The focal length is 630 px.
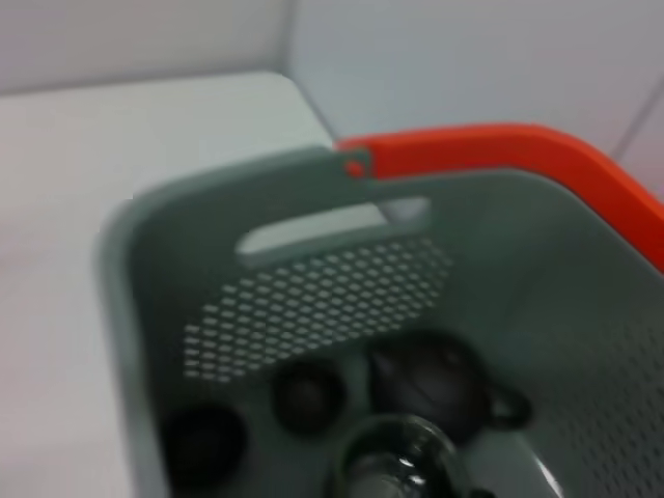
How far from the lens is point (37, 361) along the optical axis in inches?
15.80

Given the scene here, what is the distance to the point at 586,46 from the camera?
0.340 metres

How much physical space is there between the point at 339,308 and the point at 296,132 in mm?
272

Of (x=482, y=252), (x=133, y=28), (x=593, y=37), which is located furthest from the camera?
(x=133, y=28)

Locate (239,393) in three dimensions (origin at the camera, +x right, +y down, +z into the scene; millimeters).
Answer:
(-63, 90, 399)

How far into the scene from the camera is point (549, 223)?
13.94 inches

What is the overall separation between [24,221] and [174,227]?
276mm

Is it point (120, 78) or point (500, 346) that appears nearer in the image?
point (500, 346)

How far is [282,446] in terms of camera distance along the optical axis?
38.6 centimetres

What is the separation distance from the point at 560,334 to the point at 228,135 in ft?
1.170

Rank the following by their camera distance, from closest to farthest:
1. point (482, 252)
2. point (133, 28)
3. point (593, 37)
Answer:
point (593, 37), point (482, 252), point (133, 28)

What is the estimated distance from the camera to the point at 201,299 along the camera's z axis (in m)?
0.319

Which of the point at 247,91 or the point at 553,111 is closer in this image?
the point at 553,111

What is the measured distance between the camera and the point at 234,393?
15.63 inches

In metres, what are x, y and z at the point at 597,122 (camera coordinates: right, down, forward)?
(0.141, -0.071, 0.346)

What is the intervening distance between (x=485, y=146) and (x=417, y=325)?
14.7 centimetres

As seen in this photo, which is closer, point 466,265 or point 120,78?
point 466,265

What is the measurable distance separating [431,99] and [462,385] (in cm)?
21.4

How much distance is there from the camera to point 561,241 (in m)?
0.354

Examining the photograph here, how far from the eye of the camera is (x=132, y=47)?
1.930 ft

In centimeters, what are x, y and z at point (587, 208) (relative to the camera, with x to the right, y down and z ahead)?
(13.1, -2.3, 33.2)

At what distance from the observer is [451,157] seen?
332 millimetres

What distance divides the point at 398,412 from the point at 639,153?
0.646ft
